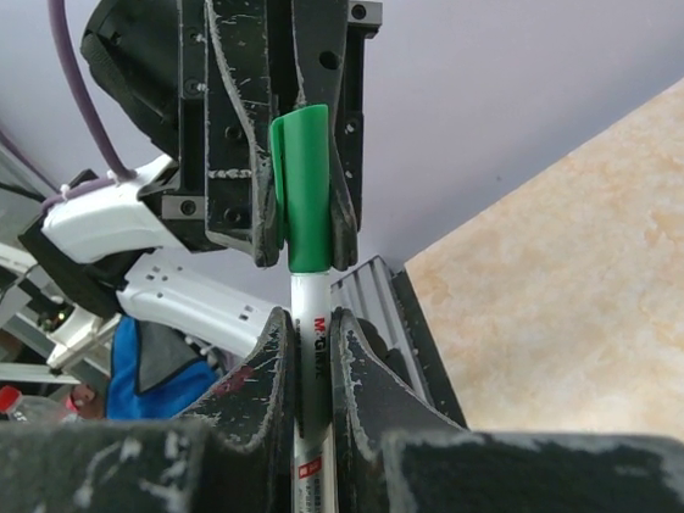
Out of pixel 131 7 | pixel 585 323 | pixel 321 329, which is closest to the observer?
pixel 321 329

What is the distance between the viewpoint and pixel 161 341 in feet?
2.847

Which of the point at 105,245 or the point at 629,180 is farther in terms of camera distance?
the point at 629,180

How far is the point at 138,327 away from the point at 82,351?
507mm

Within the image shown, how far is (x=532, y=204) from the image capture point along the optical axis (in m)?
0.684

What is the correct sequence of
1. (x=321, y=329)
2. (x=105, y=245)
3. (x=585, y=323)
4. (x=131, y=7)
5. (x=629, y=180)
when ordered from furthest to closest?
(x=629, y=180) → (x=585, y=323) → (x=105, y=245) → (x=131, y=7) → (x=321, y=329)

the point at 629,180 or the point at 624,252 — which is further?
the point at 629,180

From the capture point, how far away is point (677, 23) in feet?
2.244

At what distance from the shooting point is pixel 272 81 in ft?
0.618

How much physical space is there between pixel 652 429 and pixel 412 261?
1.317 feet

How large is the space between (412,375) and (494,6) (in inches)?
18.31

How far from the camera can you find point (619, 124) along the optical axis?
2.251ft

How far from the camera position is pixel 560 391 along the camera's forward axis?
47.7cm

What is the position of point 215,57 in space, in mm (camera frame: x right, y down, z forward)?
(-43, -67, 175)

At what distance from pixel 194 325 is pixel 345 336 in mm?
413

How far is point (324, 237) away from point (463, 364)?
47.1cm

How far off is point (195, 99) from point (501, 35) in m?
0.590

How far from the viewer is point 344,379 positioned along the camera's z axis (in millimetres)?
97

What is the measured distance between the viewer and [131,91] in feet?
0.907

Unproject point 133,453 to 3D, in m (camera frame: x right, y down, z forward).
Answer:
(-0.013, 0.013, 0.034)

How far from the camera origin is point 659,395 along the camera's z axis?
0.421 m

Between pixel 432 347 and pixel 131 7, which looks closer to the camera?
pixel 131 7

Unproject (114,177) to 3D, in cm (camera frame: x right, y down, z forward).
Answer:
(-18.1, -6.3, 41.3)
